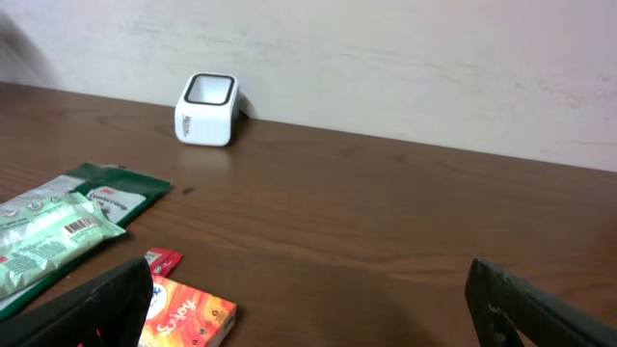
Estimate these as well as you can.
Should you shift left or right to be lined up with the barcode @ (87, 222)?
left

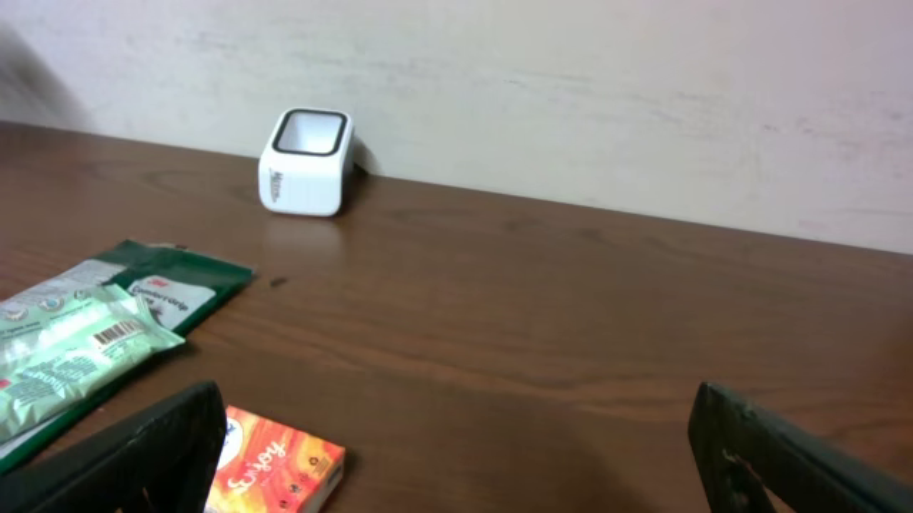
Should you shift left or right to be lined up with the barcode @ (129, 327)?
left

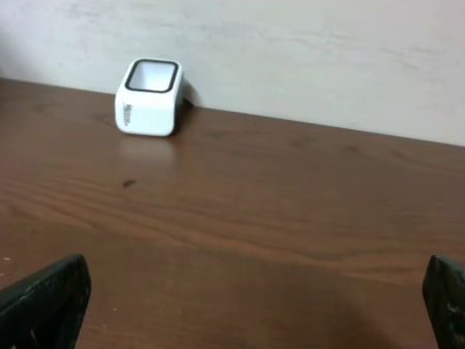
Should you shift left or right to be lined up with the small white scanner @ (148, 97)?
left

